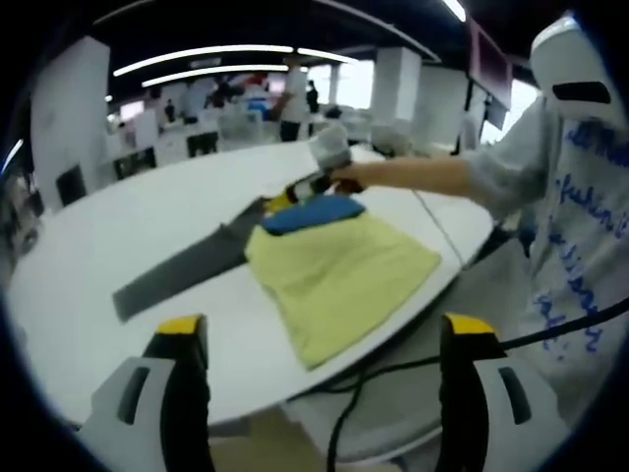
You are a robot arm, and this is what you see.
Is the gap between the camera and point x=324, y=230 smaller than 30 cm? No
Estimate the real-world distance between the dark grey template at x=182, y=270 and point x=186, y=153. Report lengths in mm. Roughly 2170 mm
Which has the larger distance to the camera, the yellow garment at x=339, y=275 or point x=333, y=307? The yellow garment at x=339, y=275
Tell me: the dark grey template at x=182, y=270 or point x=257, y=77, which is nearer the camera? The dark grey template at x=182, y=270
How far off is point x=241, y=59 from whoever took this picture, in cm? Roughly 413.3 cm
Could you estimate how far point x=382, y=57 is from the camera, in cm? Roughly 329.3 cm
